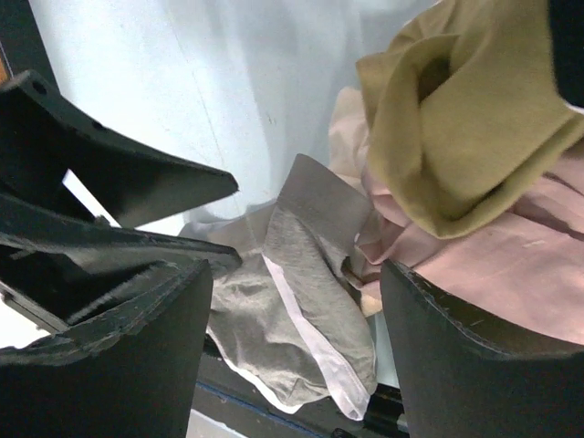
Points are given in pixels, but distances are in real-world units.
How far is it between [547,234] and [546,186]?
2.1 cm

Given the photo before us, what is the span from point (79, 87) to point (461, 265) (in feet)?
1.495

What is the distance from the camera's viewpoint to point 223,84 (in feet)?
1.034

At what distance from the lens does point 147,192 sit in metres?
0.230

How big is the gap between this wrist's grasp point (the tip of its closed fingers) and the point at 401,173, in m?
0.060

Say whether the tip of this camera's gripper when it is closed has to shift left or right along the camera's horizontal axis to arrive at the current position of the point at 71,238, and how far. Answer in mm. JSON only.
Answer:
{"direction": "left", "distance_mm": 90}

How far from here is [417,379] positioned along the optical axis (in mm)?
103

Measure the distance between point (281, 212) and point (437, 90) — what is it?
9.3 centimetres

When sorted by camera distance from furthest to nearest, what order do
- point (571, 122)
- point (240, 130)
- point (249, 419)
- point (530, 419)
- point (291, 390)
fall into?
1. point (249, 419)
2. point (291, 390)
3. point (240, 130)
4. point (571, 122)
5. point (530, 419)

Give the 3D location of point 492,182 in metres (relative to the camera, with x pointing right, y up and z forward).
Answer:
(0.081, 0.014, 0.156)

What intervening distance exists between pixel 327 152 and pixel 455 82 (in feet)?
0.452

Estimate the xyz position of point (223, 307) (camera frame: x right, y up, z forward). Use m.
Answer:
(-0.075, -0.096, 0.428)

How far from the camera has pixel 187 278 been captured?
0.118m

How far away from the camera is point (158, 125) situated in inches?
15.23

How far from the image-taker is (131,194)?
0.753ft

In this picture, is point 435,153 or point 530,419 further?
point 435,153

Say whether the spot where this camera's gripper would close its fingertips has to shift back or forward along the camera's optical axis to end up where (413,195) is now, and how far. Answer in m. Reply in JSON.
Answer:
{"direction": "forward", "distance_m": 0.019}

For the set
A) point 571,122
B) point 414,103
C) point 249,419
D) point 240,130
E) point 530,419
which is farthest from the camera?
point 249,419

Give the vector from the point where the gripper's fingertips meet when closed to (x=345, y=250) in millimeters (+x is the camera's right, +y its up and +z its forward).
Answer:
(27, 1, 60)

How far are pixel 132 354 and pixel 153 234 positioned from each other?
106 millimetres

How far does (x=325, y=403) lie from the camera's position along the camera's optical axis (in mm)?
384

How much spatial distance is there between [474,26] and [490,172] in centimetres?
5.5

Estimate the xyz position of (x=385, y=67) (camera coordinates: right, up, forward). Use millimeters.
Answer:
(50, 81, 207)

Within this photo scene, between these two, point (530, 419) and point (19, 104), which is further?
point (19, 104)

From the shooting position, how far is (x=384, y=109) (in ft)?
0.526

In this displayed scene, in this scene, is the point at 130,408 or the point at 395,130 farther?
the point at 395,130

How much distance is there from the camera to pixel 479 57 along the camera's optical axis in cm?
13.6
